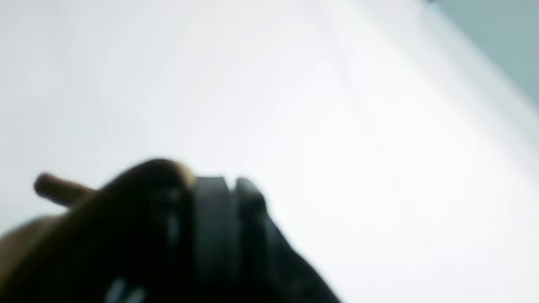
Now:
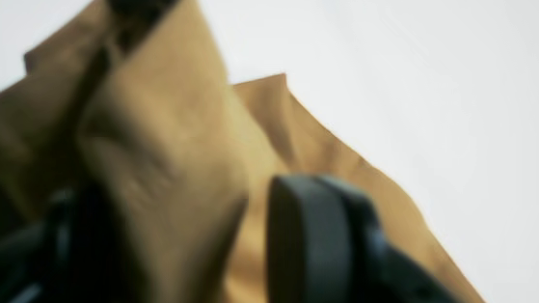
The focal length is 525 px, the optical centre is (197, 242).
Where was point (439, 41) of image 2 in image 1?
[452, 166]
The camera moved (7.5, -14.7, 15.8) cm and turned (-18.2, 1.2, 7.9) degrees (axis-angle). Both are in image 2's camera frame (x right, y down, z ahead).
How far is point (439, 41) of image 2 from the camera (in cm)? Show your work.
In image 1: (452, 166)
Lens distortion: small
With the camera's turn undone = (452, 166) rotated by (18.2, -1.2, -7.9) degrees = (441, -56)
Parallax in y = -56 - 41 = -97 px
Pixels from centre = -56 - 242 = -298 px
Depth = (focal length · move down - pixels from centre · move ahead) / parallax = (525 · (-14.7) - (-298) · 15.8) / (-97) = (-7717.5 - (-4708.4)) / (-97) = -3009.1 / (-97) = 31.0 cm
